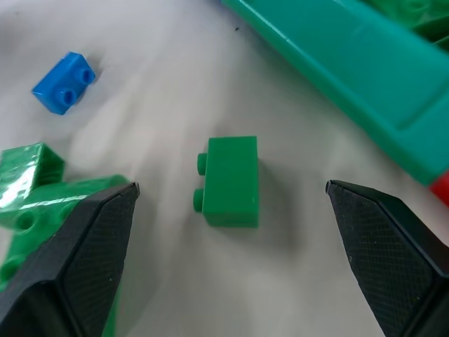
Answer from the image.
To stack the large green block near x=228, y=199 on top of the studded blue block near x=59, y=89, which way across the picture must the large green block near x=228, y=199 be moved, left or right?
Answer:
left
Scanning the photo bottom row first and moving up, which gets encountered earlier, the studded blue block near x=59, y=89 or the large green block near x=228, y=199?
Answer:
the large green block
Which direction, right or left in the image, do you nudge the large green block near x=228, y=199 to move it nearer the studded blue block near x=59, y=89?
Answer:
left
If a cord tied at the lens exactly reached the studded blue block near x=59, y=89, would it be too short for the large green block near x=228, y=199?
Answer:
no
